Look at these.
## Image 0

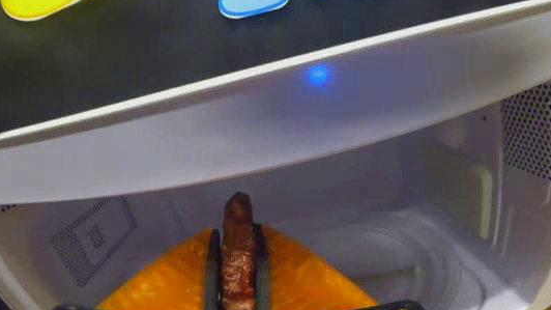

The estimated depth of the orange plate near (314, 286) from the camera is 4.1 inches.
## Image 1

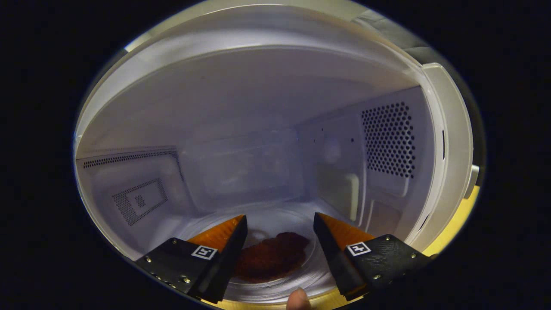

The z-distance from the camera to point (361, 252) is 2.3 inches.
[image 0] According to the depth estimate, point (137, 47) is 17.4 inches from the camera.
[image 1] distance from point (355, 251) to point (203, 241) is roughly 4.4 inches
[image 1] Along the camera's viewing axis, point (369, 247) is 2.4 inches out.
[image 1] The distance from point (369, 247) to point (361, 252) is 0.3 inches.
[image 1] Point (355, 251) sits 2.4 inches from the camera.
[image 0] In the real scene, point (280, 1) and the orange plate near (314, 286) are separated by 17.8 inches, point to point.
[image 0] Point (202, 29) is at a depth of 17.5 inches.
